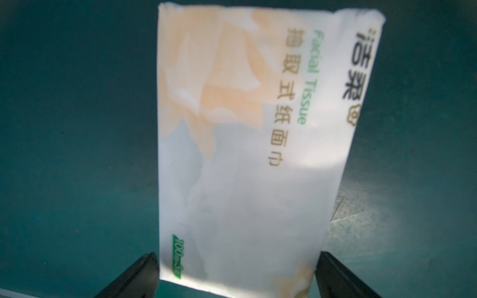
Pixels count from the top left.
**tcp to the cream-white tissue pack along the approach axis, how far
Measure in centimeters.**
approximately 0.5 centimetres

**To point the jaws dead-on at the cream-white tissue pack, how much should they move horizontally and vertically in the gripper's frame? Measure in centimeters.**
1.0 centimetres right; 8.5 centimetres up

